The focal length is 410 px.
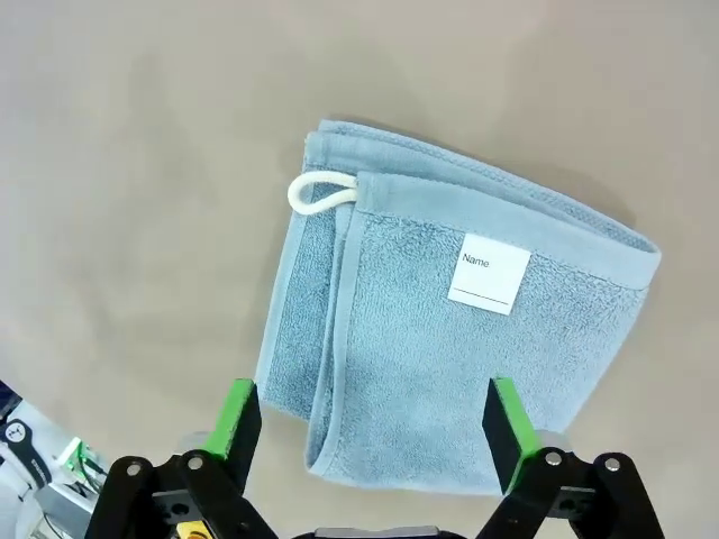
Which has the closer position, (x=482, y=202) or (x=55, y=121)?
(x=482, y=202)

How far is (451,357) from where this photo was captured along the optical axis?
0.652ft

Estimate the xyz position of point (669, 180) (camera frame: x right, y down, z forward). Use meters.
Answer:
(0.156, -0.048, 0.163)

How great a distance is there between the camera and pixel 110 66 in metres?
0.185

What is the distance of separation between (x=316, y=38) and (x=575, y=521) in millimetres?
210

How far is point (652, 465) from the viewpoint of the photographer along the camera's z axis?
0.235m

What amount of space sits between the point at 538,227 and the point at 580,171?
0.044 metres

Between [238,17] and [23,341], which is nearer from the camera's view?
[238,17]

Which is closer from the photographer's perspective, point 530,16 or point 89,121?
point 530,16

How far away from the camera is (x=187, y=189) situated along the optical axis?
20.8 cm

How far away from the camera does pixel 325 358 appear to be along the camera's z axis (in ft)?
0.684

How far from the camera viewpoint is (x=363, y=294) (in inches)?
7.70

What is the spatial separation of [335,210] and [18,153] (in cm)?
25.5

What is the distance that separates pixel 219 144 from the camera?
0.195 m

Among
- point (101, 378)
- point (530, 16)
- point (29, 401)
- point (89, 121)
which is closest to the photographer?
point (530, 16)

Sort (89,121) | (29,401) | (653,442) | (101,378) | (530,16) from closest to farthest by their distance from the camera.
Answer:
(530,16), (89,121), (653,442), (101,378), (29,401)

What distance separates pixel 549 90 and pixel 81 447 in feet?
2.487

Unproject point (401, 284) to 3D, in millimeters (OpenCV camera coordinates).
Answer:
(18, 5, 189)

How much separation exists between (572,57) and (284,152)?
145 millimetres

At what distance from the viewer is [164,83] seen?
18.5cm

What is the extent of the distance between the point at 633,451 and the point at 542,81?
0.843ft

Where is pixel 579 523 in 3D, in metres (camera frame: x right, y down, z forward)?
(0.059, 0.067, 0.085)

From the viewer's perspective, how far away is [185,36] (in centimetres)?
17.4
